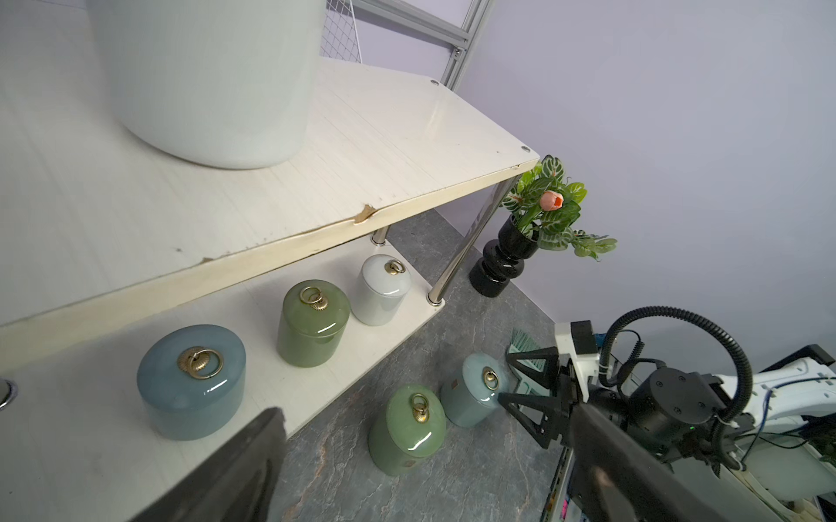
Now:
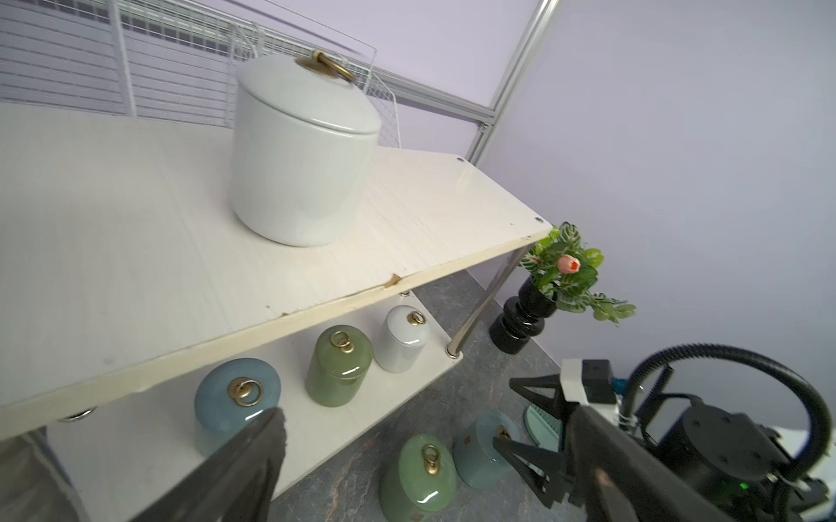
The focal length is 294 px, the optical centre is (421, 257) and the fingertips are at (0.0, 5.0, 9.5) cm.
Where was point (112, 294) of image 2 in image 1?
out of view
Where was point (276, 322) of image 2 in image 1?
[194, 272]
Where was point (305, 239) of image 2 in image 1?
[236, 159]
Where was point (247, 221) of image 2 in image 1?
[142, 134]
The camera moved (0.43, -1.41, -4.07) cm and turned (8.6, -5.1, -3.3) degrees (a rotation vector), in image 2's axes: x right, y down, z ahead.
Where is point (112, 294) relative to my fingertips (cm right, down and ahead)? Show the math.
Same point in image 1: out of view, so can't triangulate
Depth ≈ 11.8 cm
Right of the camera = (x − centre x) × depth / focal length = (112 − 421) × 11.8 / 294 = -12.4 cm
Down from the camera = (y − centre y) × depth / focal length = (294 − 257) × 11.8 / 294 = 1.5 cm
From the fingertips = (right, down, depth) − fingertips = (-12.4, 1.5, 11.8) − (0.0, 5.0, 9.5) = (-12.4, -3.5, 2.3) cm
If I closed now, would that point be between the fingertips? no
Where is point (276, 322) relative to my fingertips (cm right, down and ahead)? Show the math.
Same point in image 1: (194, 272)
Lens distortion: small
Without the rotation = (194, 272) rotated by (-8.6, 5.1, 3.3) degrees = (229, 303)
Parallax in x = 229 − 276 = -47 px
Pixels from centre = 229 − 421 = -192 px
Depth = (focal length × move right − pixels from centre × move ahead) / parallax = (294 × 0.43 − (-192) × (-4.07)) / (-47) = (126.42 − 781.44) / (-47) = -655.02 / (-47) = 13.9 cm
Right of the camera ≈ -6.9 cm
Down from the camera ≈ 2.9 cm
From the fingertips = (right, down, depth) − fingertips = (-6.9, 2.9, 13.9) − (0.0, 5.0, 9.5) = (-6.9, -2.1, 4.4) cm
If I closed now, would that point be between the fingertips? no
